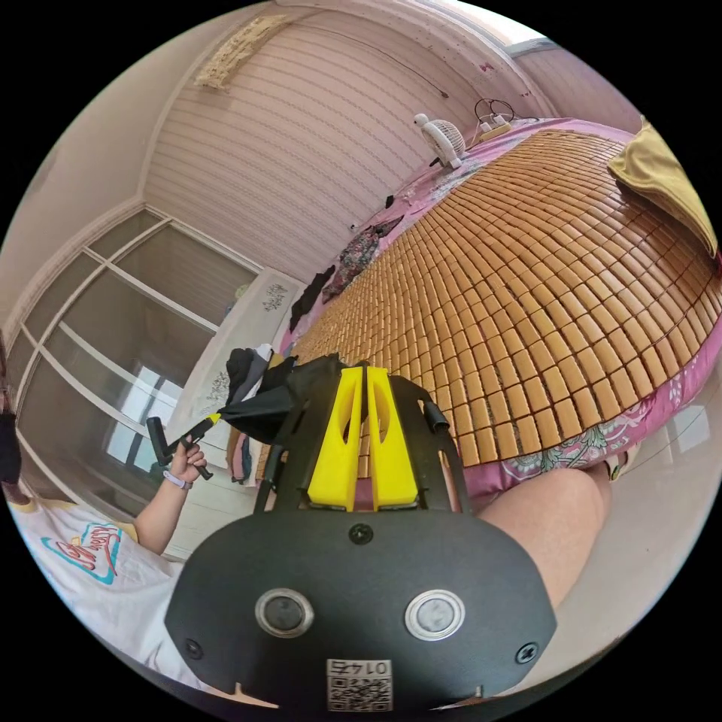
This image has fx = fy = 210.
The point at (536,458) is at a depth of 19 centimeters.
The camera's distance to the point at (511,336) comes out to 27 centimeters.
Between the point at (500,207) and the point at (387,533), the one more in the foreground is the point at (387,533).
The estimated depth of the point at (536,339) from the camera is 23 centimeters.
